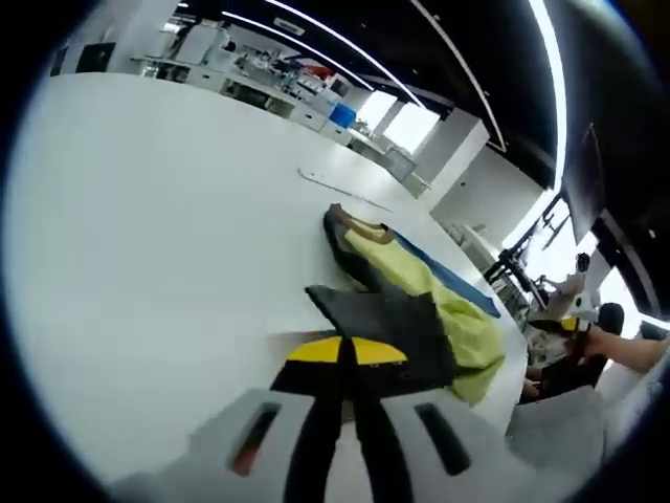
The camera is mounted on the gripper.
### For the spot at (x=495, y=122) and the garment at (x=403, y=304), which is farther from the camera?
the spot at (x=495, y=122)

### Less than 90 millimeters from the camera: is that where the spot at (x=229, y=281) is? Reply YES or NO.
NO

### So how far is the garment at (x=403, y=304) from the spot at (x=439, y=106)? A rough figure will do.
6344 millimeters

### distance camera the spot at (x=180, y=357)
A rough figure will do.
96 millimeters

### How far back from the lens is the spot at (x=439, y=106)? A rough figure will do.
4657 millimeters

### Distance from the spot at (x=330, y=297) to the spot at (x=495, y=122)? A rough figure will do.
4838 millimeters

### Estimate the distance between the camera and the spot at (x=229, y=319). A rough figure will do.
141 millimeters

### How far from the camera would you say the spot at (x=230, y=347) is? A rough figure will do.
126 millimeters

